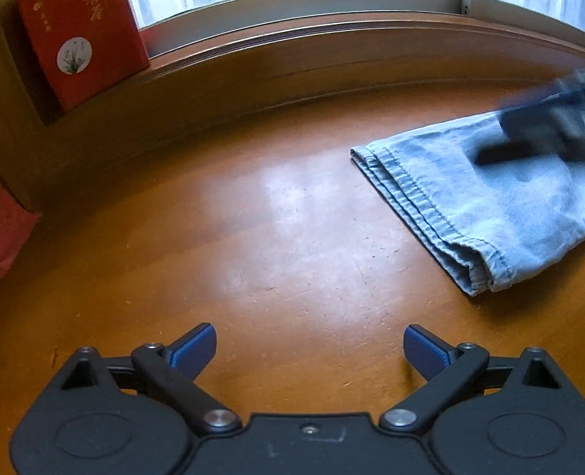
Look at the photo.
| camera-to-light blue denim garment at (487,203) distance (centimetres) | 19.5 |
| distance from camera to the orange wooden table at (261,241) (centimetres) | 20.9 |
| point (91,374) distance from viewpoint (centimetres) | 7.6 |
| the orange wooden table at (261,241) to point (486,103) dist (centimetres) | 32.9 |
